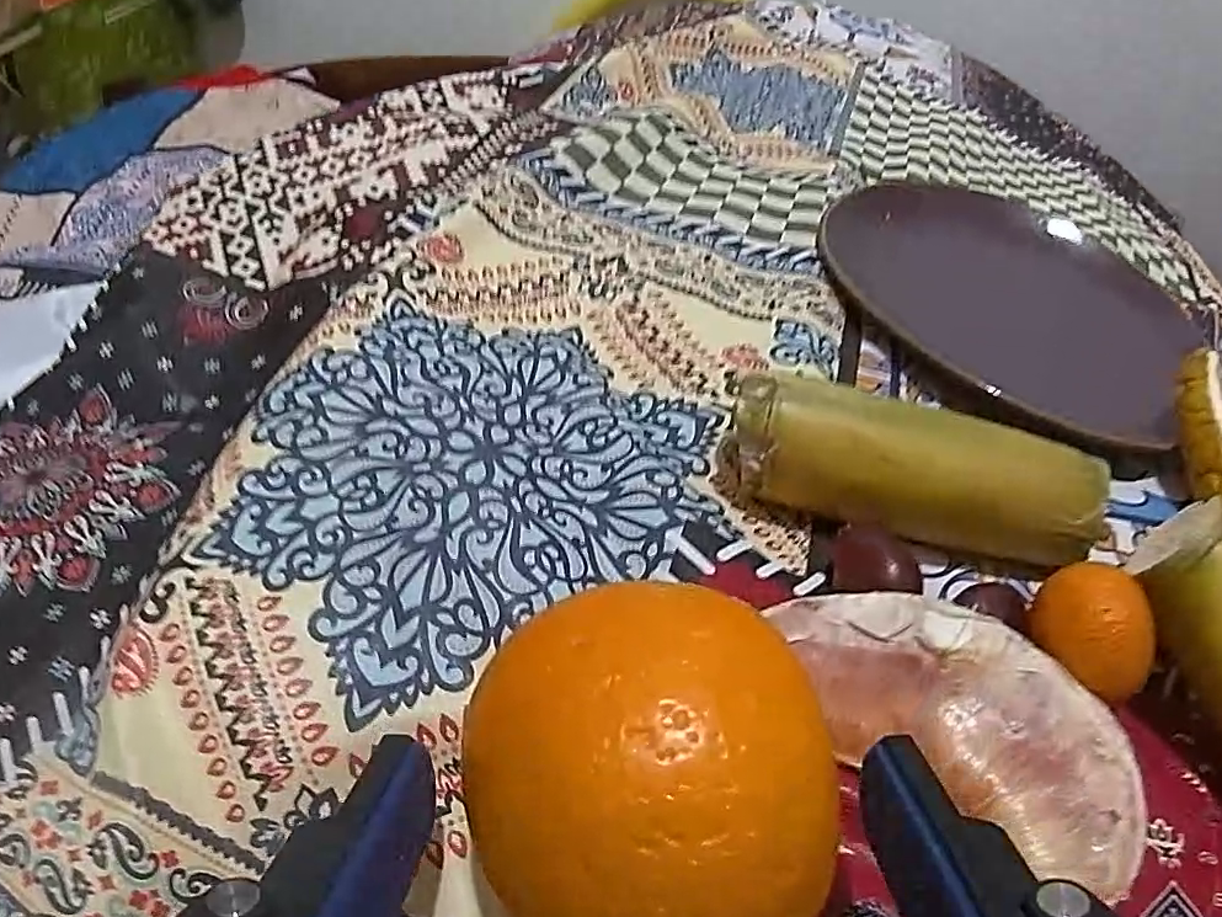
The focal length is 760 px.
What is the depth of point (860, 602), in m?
0.156
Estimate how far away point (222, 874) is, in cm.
11.5
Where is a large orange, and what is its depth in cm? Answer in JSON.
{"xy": [649, 788], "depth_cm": 9.1}
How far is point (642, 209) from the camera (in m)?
0.295
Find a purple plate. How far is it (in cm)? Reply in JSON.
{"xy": [1012, 308], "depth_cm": 29.5}
